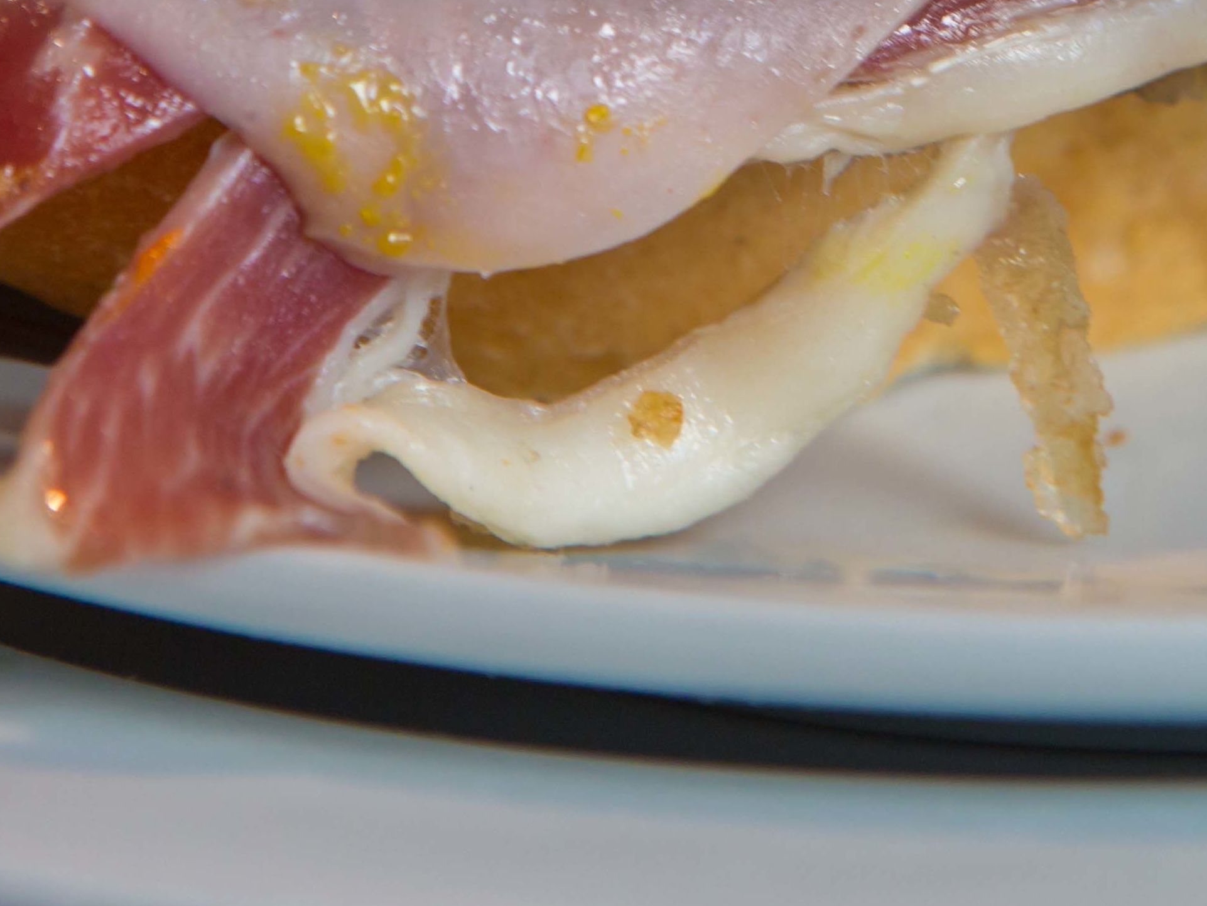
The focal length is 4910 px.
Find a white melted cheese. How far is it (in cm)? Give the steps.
Position in the image: (677, 397)
Edges: (323, 498), (1010, 201)
Size in pixels = √((1010 - 323)² + (498 - 201)²) = 748 px
Actual size ≈ 3.2 cm
Depth = focal length × actual size / size in pixels = 4910 × 3.2 / 748 = 21.0 cm
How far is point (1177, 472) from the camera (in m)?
0.23
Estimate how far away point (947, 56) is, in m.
0.22
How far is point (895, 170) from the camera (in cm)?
21.7
